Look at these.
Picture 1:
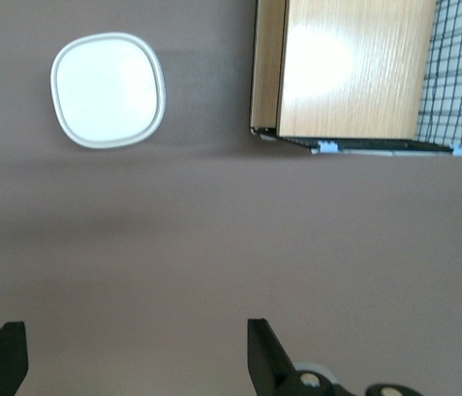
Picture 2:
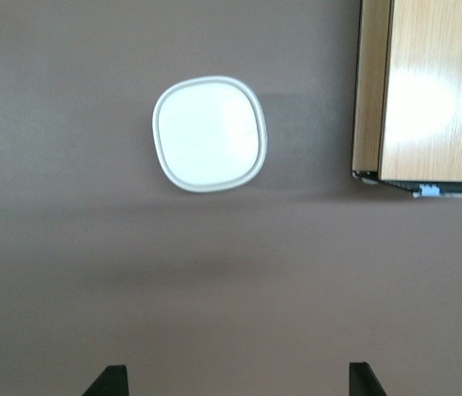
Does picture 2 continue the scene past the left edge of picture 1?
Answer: yes
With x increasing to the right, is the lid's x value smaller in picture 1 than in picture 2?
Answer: yes
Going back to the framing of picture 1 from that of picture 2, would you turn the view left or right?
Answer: right
